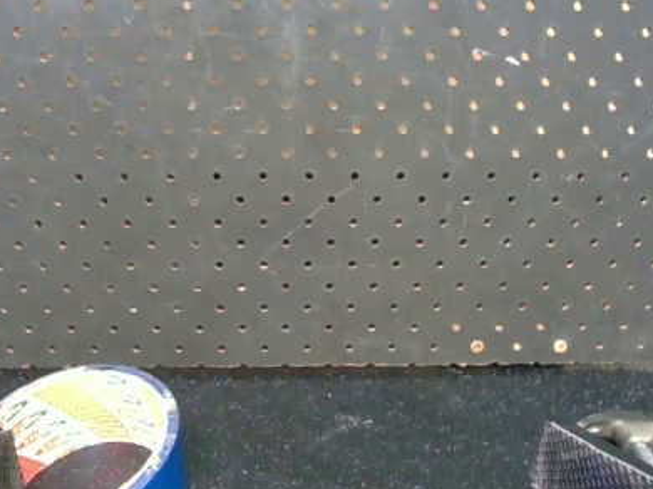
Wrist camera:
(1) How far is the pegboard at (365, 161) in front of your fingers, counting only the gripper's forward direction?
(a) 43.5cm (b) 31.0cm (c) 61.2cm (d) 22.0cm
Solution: (d) 22.0cm
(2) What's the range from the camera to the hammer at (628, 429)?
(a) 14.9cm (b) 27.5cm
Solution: (b) 27.5cm
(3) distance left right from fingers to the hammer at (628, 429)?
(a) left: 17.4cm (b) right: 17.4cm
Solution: (b) right: 17.4cm
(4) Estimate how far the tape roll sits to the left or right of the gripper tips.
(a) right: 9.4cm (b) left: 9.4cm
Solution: (b) left: 9.4cm
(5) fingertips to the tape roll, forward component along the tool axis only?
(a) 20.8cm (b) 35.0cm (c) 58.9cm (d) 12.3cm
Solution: (d) 12.3cm
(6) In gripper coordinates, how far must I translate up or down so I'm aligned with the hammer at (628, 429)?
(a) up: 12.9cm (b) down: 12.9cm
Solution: (b) down: 12.9cm
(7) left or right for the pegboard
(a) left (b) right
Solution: (b) right
